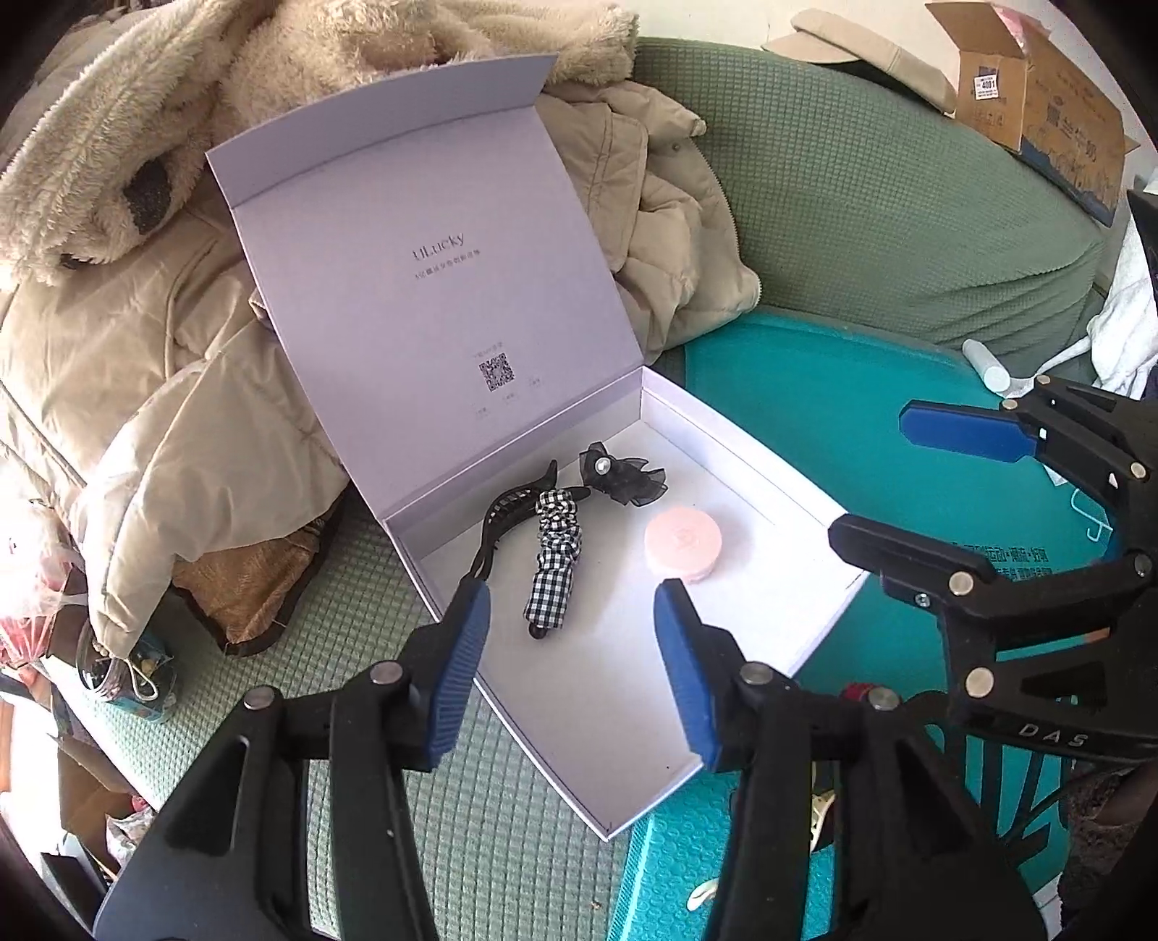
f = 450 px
The teal mat at <833, 406> sits 0.38 m from the camera.
The round pink case at <685, 545> sits 0.27 m from the camera.
The black-and-white gingham scrunchie at <552, 558> sits 0.27 m from the camera.
The open white box at <768, 609> sits 0.26 m from the camera.
The black bow clip at <623, 478> sits 0.29 m from the camera.
